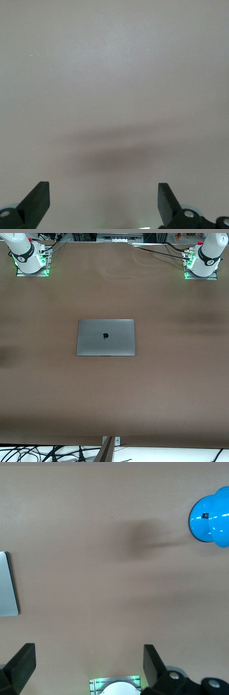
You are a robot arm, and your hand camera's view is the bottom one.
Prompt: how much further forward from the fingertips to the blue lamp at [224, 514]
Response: About 19.9 cm.

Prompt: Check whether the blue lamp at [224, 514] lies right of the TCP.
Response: Yes.

